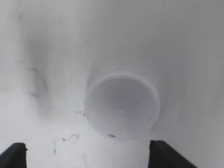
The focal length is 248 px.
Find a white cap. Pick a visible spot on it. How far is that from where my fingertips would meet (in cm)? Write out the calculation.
Where the fingertips would meet: at (87, 160), depth ≈ 12.1 cm
White cap: at (122, 105), depth ≈ 12.8 cm
Ahead = object depth − fingertip depth = 12.8 − 12.1 = 0.7 cm
Right of the fingertips ≈ 1.8 cm
Down from the fingertips ≈ -2.7 cm
Total distance = √(ahead² + right² + down²) = √(0.7² + 1.8² + (-2.7)²) = 3.3 cm
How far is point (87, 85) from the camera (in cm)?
13.3
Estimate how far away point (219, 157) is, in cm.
14.2
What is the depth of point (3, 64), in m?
0.13
